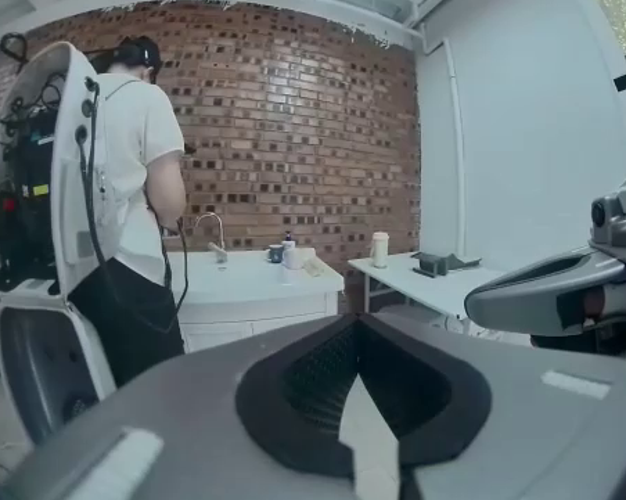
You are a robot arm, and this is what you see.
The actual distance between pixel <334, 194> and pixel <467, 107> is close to 1.079 meters.
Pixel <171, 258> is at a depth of 1.065 meters.
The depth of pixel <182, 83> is 0.930 meters.
